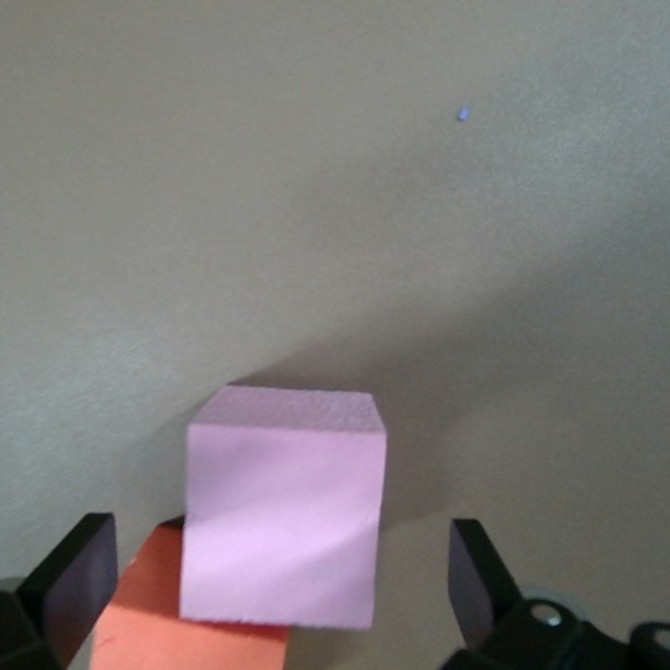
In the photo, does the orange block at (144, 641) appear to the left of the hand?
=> yes
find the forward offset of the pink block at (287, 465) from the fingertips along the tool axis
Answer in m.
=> 0.007 metres
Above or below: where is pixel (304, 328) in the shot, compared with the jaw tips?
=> above
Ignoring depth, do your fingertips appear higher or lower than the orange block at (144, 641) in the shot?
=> higher
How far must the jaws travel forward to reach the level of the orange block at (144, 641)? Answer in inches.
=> 0.3 inches
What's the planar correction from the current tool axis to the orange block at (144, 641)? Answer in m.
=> left by 0.044 metres, then down by 0.035 metres
